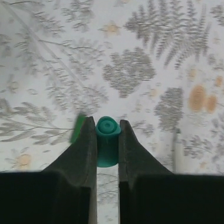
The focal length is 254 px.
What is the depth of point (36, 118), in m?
0.224
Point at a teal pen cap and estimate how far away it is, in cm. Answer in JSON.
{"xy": [106, 143], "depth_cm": 12.0}
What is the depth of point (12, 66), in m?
0.204
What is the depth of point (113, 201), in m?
0.300
